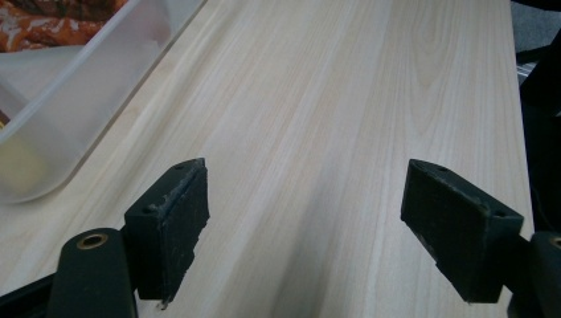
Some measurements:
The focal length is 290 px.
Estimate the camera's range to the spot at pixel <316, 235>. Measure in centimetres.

around 15 cm

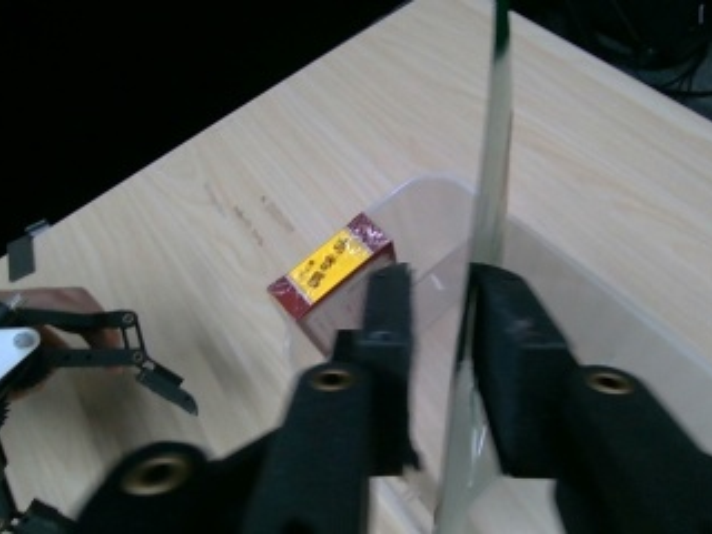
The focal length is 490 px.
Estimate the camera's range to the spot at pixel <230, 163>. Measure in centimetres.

around 46 cm

